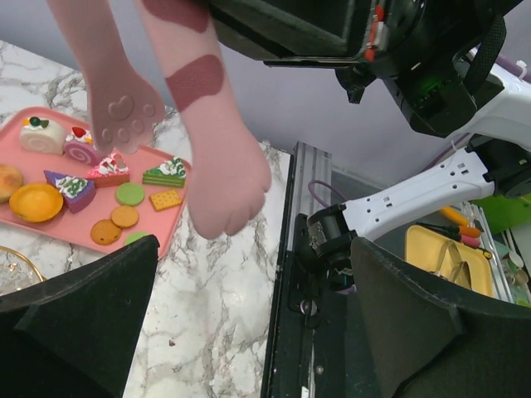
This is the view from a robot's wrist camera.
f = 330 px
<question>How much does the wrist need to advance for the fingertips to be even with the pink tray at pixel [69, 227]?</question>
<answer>19.8 centimeters</answer>
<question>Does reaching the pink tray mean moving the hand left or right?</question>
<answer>left</answer>
